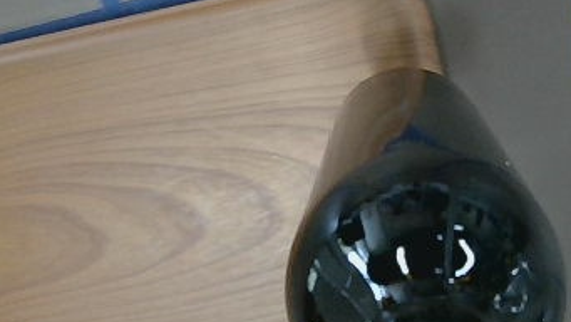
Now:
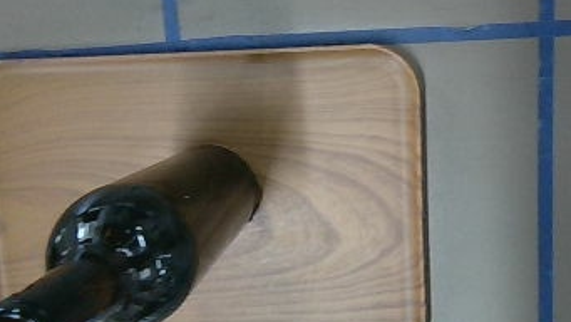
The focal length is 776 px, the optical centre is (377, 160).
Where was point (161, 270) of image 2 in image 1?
moved
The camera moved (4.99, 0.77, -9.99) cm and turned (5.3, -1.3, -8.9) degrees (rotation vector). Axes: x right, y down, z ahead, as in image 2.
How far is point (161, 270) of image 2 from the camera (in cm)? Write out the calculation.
Match in image 1: it moved, so can't triangulate
Estimated depth ≈ 36.2 cm
